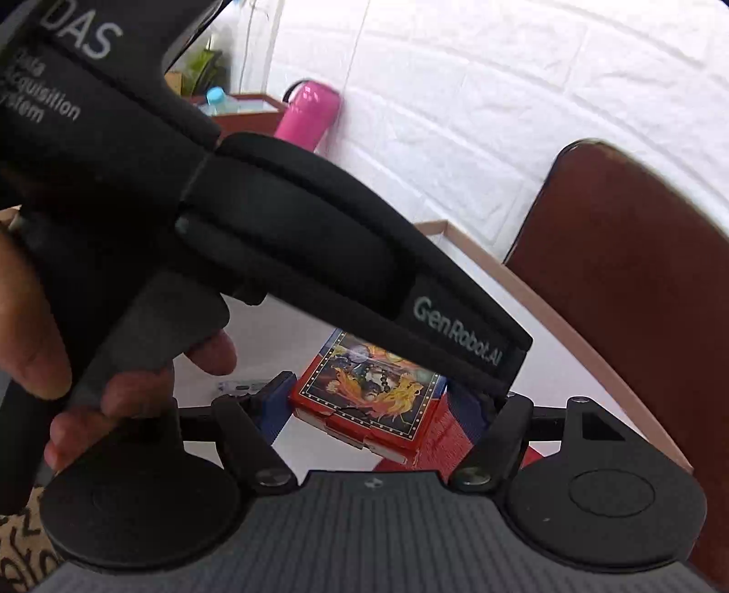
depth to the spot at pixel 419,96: 0.385 metres
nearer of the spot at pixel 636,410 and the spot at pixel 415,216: The spot at pixel 636,410
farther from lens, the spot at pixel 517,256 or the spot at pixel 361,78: The spot at pixel 361,78
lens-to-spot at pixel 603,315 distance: 0.252 metres
